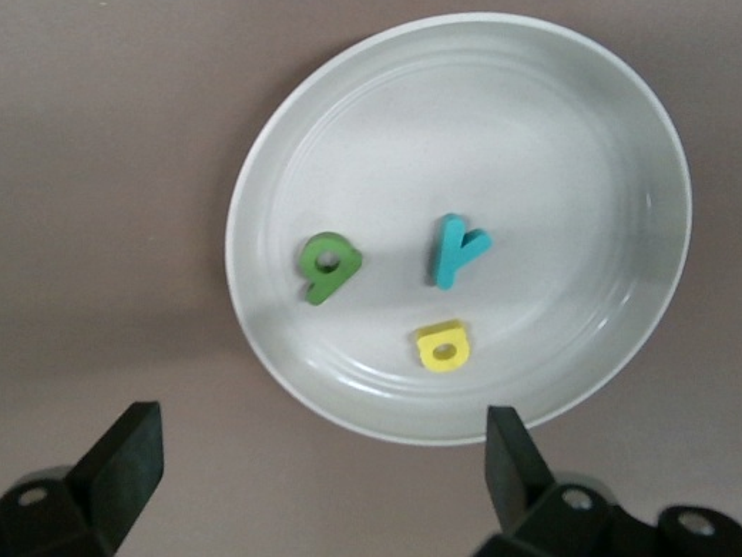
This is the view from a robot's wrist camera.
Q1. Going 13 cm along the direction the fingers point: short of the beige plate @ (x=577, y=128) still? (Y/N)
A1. N

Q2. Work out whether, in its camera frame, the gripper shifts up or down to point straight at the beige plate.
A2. up

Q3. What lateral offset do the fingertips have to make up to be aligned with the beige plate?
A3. right: 10.2 cm

